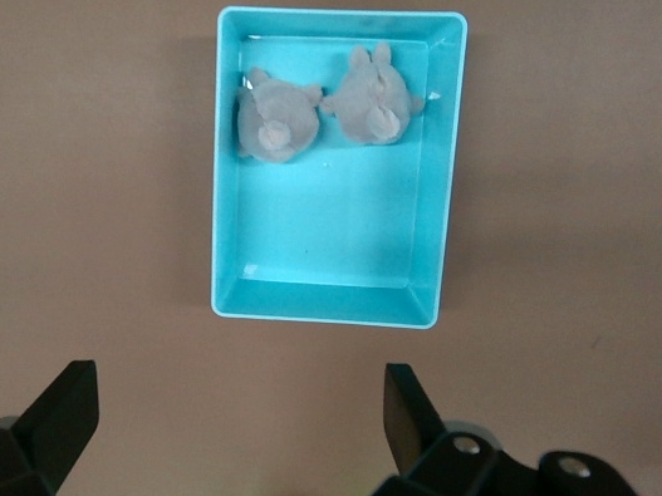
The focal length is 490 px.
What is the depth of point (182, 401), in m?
0.658
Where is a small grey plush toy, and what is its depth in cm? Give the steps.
Position in the image: (276, 117)
Endpoints: (239, 109), (318, 128)
Span in the image = sqrt((318 - 239)^2 + (128 - 109)^2) = 81 px
Real span ≈ 9.0 cm
Distance from the camera = focal length * real span / span in the image = 490 * 9.0 / 81 = 54.4 cm
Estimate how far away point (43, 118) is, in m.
0.606
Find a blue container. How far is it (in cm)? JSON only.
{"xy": [331, 234], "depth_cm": 61.0}
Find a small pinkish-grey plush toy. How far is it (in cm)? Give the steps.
Position in the image: (372, 104)
Endpoints: (346, 133), (395, 69)
Span in the image = sqrt((395 - 346)^2 + (133 - 69)^2) = 81 px
Real span ≈ 8.4 cm
Distance from the camera = focal length * real span / span in the image = 490 * 8.4 / 81 = 50.8 cm
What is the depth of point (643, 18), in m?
0.547
